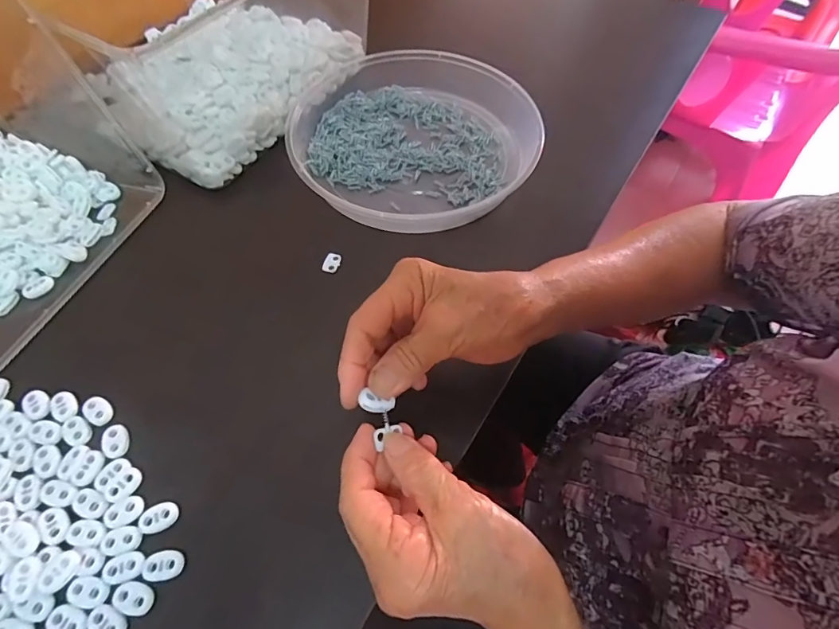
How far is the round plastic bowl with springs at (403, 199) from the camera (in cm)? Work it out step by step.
Endpoints: (285, 141), (545, 141)
True size ~ 25.7 cm
Size in the image = 545 - 285 = 260 px
Focal length ~ 450 px
Depth = focal length * true size / size in the image = 450 * 25.7 / 260 = 44.5 cm
